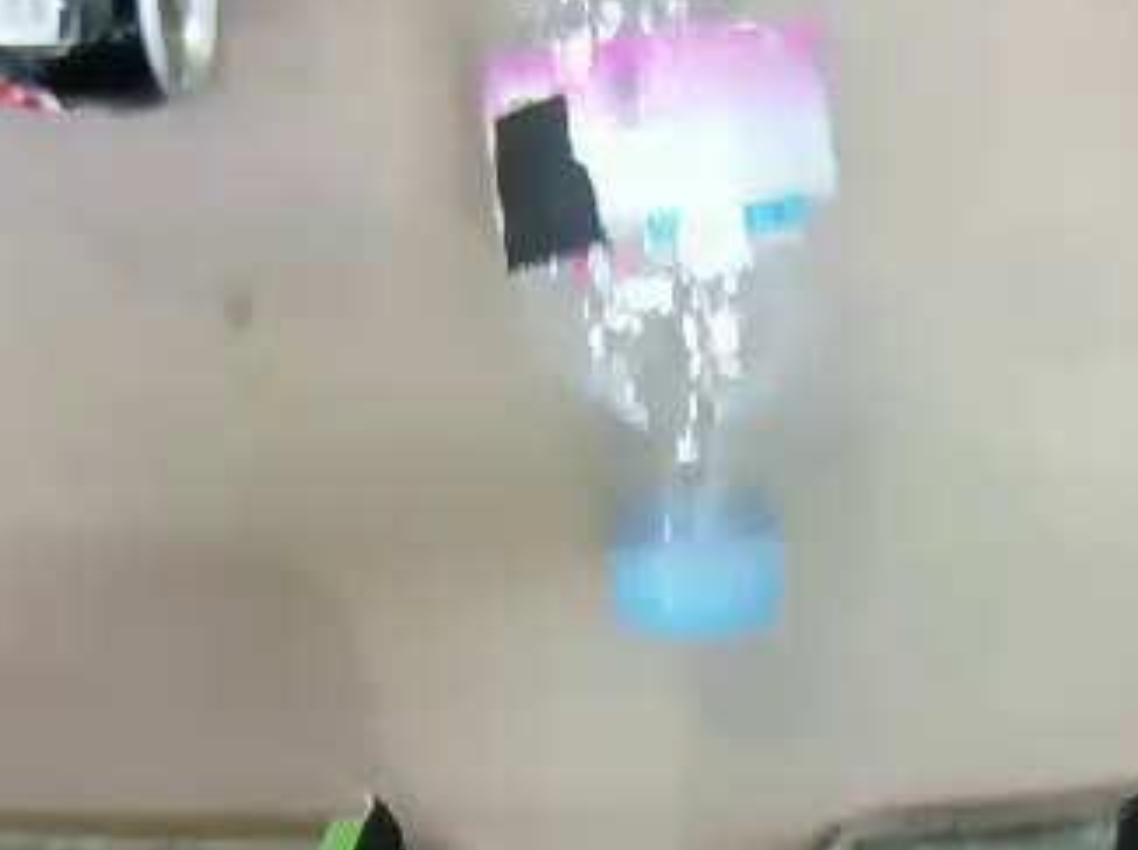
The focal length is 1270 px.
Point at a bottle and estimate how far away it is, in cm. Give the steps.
Location: (653, 103)
Edges: (495, 157), (828, 115)
Apparent size = sqrt((828 - 495)^2 + (157 - 115)^2) = 336 px
Real size ≈ 5.3 cm
Depth = focal length * real size / apparent size = 1270 * 5.3 / 336 = 20.0 cm
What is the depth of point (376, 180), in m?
0.227
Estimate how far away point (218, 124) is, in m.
0.219
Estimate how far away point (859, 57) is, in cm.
23.6
